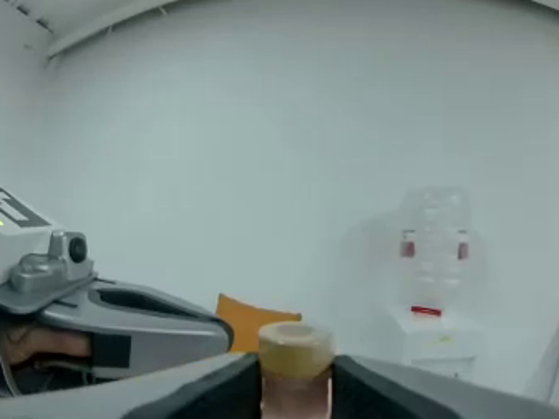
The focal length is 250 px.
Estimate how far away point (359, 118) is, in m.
1.12
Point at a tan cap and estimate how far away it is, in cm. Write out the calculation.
Location: (297, 351)
Endpoints: (259, 350), (332, 350)
Size in the image = 332 − 259 = 73 px
Physical size ≈ 3.1 cm
Distance = focal length × physical size / size in the image = 250 × 3.1 / 73 = 10.6 cm
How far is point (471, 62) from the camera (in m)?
1.00
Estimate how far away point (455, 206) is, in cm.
77.5
